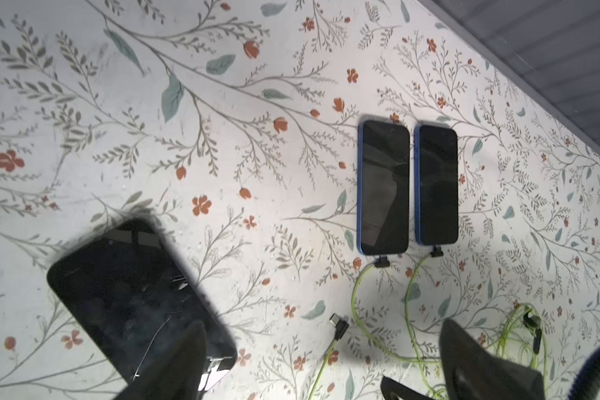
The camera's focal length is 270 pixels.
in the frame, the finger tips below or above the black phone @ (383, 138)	below
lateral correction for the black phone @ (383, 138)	right
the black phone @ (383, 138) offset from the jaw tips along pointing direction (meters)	0.240
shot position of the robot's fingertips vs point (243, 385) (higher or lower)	higher
